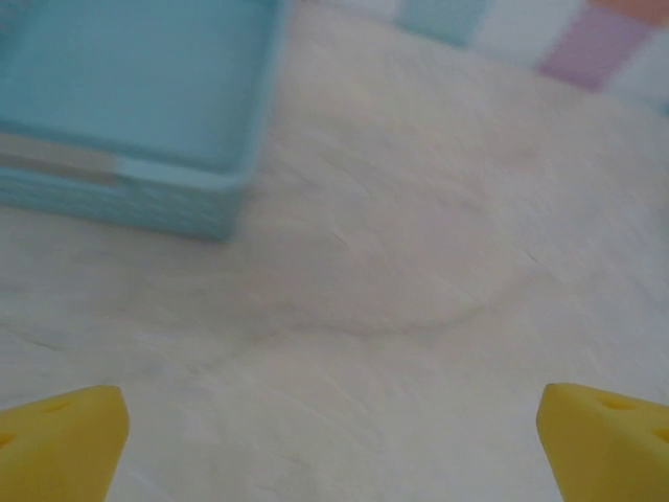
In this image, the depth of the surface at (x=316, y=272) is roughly 0.289 m.
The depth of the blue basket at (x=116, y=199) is 0.234 m.
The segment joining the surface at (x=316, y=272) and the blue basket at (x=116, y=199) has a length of 0.133 m.
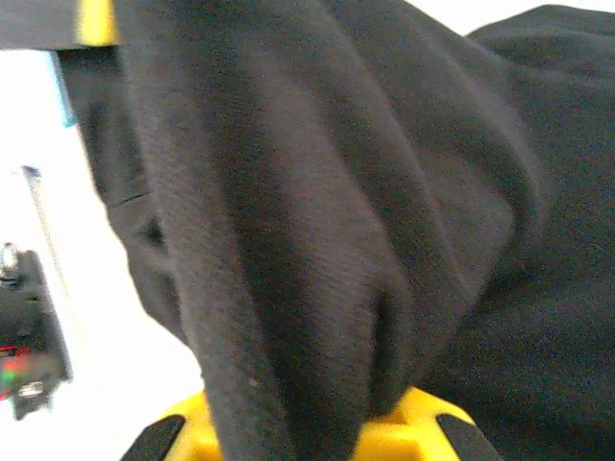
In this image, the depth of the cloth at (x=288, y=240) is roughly 0.065 m.
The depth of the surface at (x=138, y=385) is 0.303 m.
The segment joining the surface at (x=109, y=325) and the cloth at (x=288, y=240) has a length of 0.345 m.
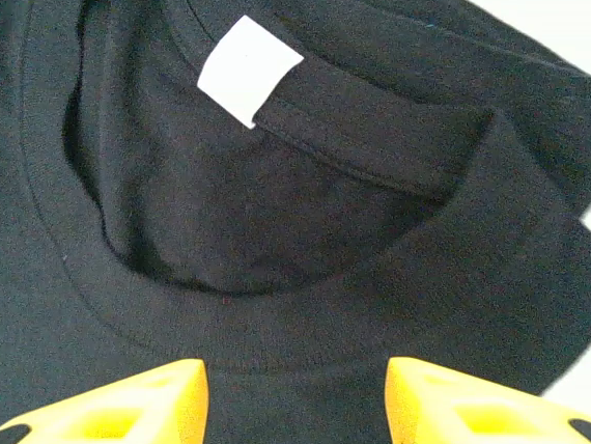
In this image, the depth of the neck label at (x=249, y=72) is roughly 0.135 m.
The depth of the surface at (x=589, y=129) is 0.116 m.
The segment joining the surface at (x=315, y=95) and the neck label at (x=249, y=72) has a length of 0.024 m.
